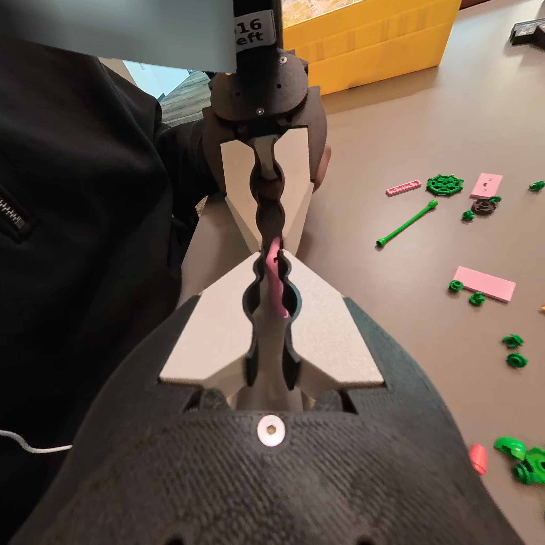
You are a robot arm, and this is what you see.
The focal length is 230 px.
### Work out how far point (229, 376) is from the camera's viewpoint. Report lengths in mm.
67 millimeters

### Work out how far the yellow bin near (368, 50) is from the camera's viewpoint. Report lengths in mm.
352 millimeters

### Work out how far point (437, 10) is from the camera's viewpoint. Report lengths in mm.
310 millimeters

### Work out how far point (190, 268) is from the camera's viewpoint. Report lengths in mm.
249 millimeters

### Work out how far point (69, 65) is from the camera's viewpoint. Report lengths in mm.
198 millimeters

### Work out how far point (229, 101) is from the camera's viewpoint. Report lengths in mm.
168 millimeters

